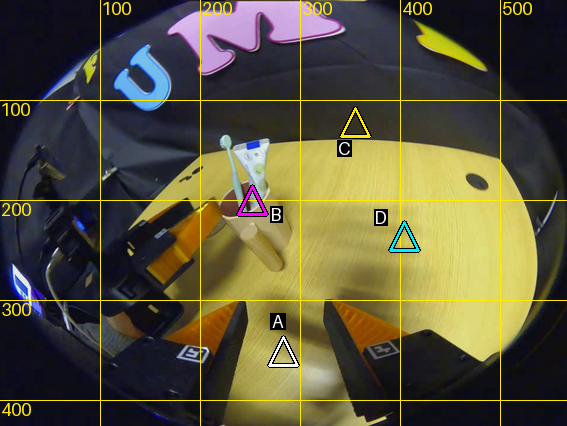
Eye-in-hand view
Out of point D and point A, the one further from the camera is point D.
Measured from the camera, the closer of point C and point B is point B.
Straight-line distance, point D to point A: nine inches.
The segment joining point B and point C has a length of fourteen inches.
